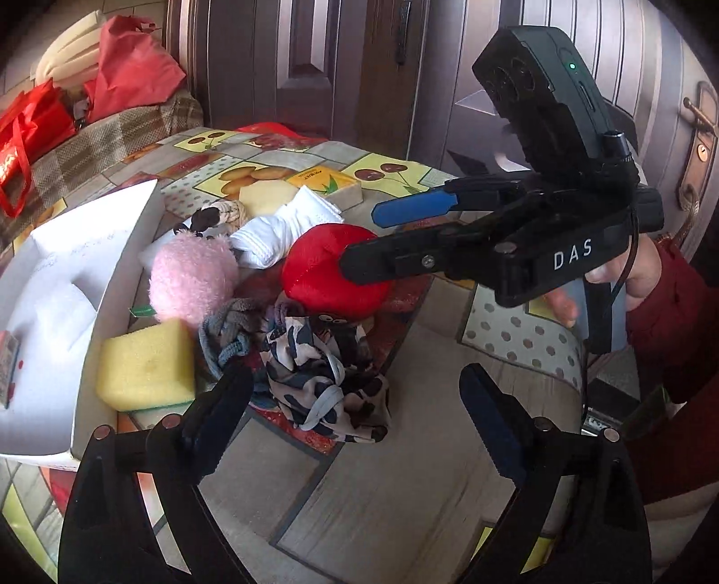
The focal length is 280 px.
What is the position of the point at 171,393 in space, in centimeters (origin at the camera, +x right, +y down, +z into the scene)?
(-9.5, 5.1, 11.4)

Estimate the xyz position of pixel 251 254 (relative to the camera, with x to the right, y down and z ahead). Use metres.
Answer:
(-0.074, -0.029, 0.187)

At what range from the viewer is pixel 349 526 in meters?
0.095

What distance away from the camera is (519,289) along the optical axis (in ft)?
0.241

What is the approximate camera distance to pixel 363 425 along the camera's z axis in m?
0.118

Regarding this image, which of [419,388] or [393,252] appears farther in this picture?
[419,388]

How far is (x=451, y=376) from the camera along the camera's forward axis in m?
0.157

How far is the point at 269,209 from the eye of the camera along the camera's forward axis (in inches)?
8.88

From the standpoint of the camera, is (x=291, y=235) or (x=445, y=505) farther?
(x=291, y=235)

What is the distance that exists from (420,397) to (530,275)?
10.0 cm

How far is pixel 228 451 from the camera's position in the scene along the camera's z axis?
11.5cm

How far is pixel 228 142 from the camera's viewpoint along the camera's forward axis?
44.0 cm

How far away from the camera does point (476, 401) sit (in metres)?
0.089

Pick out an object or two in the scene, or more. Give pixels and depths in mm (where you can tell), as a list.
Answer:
- red plush [333, 265]
- yellow sponge [144, 366]: 110 mm
- pink fluffy ball [191, 279]: 142 mm
- camouflage cloth [324, 373]: 119 mm
- white tray [113, 252]
- white rolled cloth [279, 238]: 195 mm

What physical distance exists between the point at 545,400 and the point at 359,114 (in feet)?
1.847

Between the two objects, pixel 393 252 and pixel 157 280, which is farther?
pixel 157 280

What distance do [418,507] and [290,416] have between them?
0.078m

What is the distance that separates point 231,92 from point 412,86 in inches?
23.56
